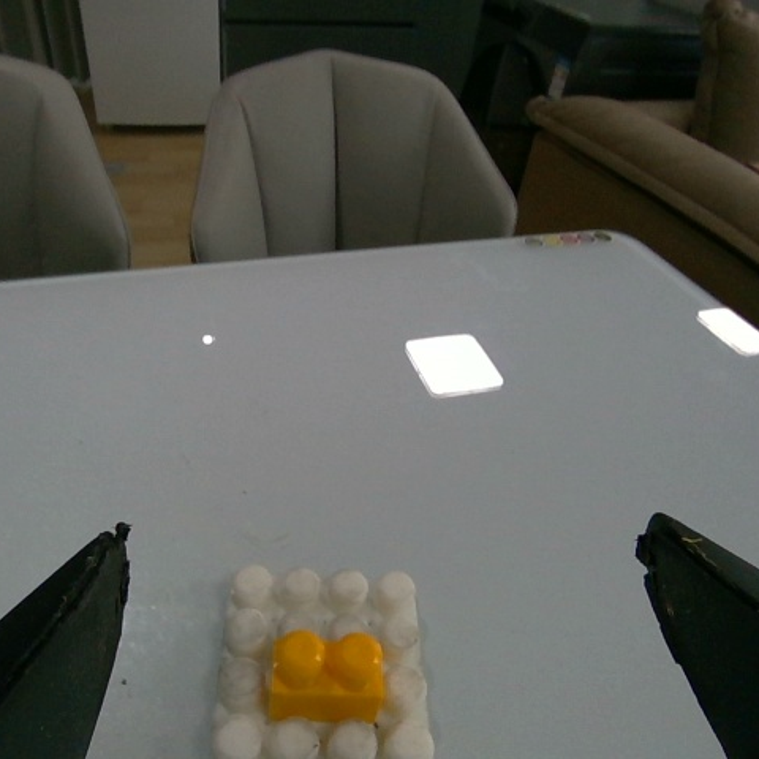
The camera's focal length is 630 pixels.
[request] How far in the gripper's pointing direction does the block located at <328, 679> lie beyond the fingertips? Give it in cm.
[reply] 14.3 centimetres.
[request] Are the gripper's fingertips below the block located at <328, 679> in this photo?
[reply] No.
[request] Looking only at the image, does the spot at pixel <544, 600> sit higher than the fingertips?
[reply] No.
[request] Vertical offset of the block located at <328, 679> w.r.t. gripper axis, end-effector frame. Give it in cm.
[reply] 24.3 centimetres down.
